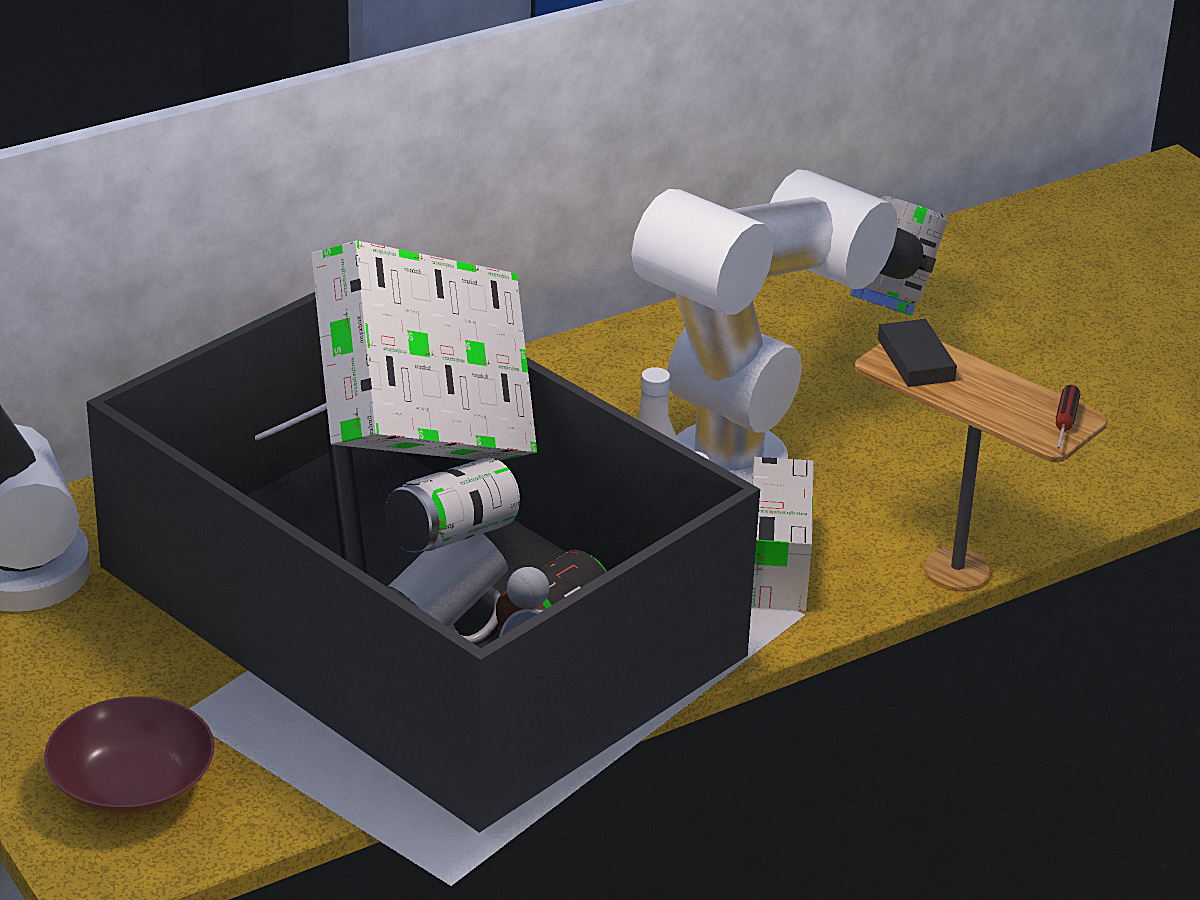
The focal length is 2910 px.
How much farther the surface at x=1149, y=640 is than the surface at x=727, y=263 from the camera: one hundred twenty-nine centimetres.
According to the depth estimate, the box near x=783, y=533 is three hundred fourteen centimetres from the camera.
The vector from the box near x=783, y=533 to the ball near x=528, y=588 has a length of thirty-six centimetres.
